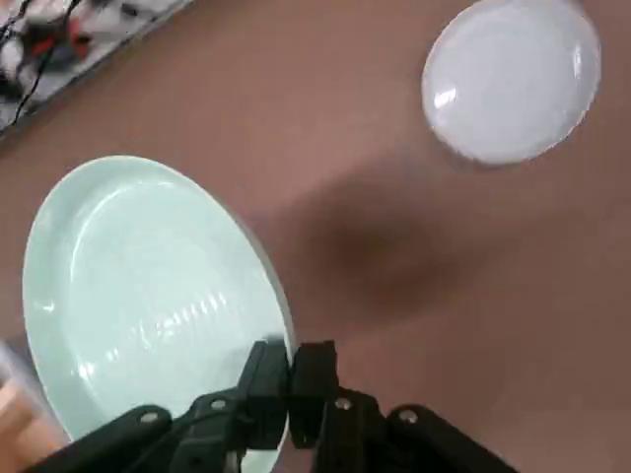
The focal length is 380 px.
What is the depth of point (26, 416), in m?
0.483
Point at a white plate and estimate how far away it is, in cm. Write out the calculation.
Pixel: (511, 74)
Endpoints: (422, 82), (597, 82)
Apparent span = 597 - 422 = 175 px
True span ≈ 18.8 cm
Depth = focal length · true span / apparent span = 380 · 18.8 / 175 = 40.8 cm
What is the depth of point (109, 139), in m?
0.578
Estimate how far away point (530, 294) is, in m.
0.480
